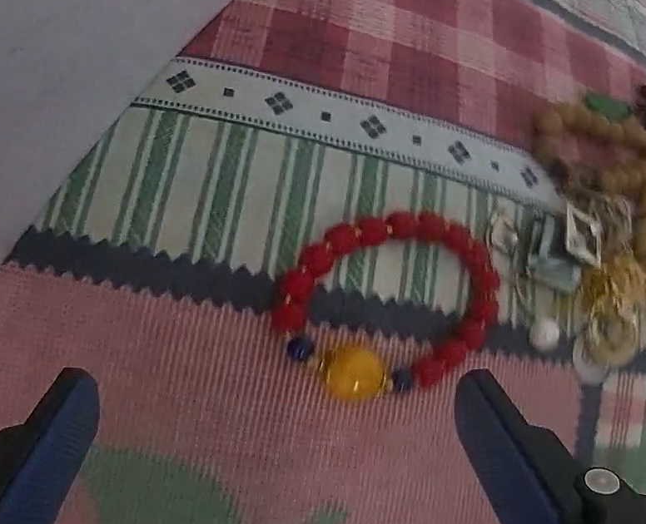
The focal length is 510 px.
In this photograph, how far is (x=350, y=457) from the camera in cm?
14.7

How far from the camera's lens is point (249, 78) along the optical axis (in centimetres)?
16.1

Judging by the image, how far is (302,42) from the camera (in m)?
0.170

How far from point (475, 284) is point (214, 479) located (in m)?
0.104

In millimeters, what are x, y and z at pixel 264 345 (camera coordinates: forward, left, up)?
(146, 17, -24)

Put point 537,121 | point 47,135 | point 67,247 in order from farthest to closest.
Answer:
point 537,121 → point 67,247 → point 47,135

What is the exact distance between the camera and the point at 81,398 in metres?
0.097

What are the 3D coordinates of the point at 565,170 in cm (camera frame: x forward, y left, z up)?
(18.8, -9.8, 3.5)

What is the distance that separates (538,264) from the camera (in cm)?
17.6

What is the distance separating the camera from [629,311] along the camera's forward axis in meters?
0.178

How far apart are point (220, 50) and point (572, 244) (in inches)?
5.62

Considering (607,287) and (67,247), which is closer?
(67,247)

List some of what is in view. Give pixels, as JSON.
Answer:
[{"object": "red bead bracelet", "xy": [389, 291]}]

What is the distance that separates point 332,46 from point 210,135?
0.058 m

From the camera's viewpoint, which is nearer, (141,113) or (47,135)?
(47,135)

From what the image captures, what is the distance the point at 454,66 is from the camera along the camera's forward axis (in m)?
0.188

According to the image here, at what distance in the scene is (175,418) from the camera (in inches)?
5.30

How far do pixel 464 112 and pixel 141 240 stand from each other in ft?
0.409
